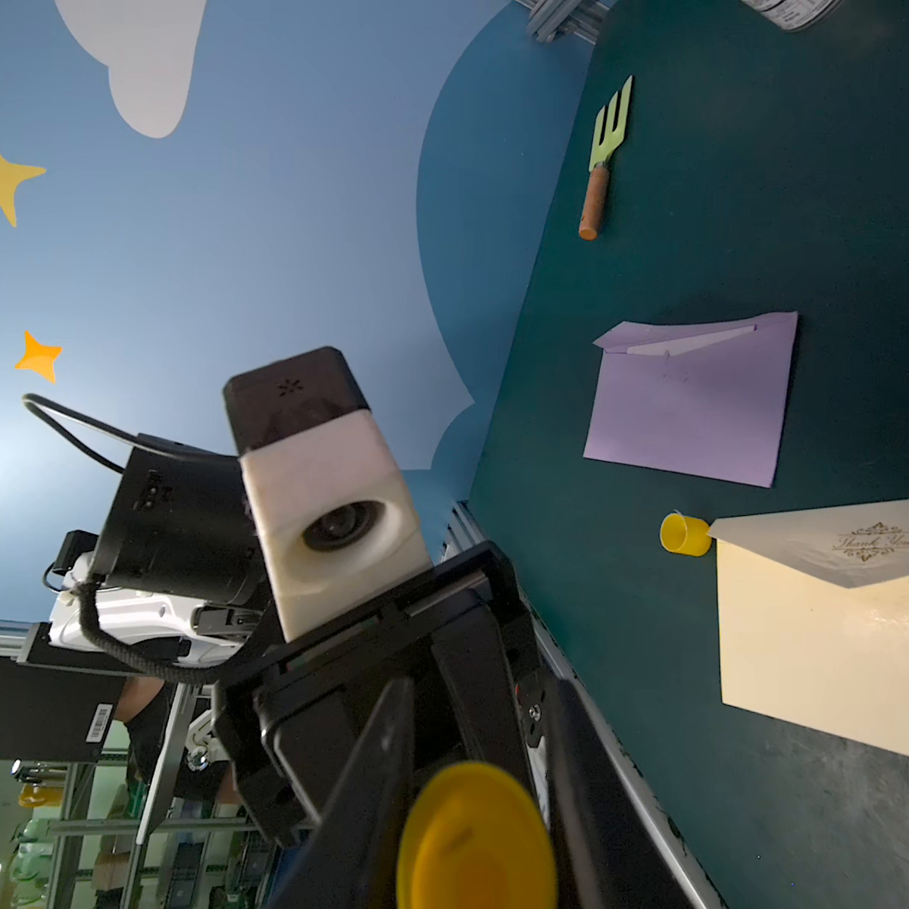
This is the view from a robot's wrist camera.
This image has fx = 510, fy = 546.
Operator: Pushing the yellow cap at (476, 857) in a straight line until it touches the purple envelope: which way does the yellow cap at (476, 857) travel in the camera's view, left or right?
Robot: Right
Operator: Should the photographer's focus distance for the purple envelope be set farther or nearer compared with that for the yellow cap at (476, 857)?
Robot: Farther
Operator: Measuring horizontal pixel position from the image's left edge, is the purple envelope nearer to that edge than the yellow cap at (476, 857)?
Robot: No
Operator: If depth keying removed only the more distant of the yellow cap at (476, 857) and the purple envelope, would the purple envelope stay in the picture?
Robot: No
